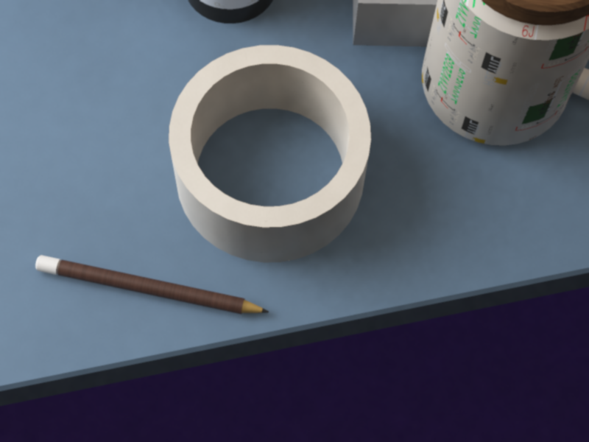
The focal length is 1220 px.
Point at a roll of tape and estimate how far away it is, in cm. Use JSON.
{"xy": [264, 89], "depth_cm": 62.4}
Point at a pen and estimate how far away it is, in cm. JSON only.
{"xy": [146, 286], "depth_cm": 59.8}
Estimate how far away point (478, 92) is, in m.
0.588
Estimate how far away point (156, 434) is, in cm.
127.0
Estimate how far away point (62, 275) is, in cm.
60.3
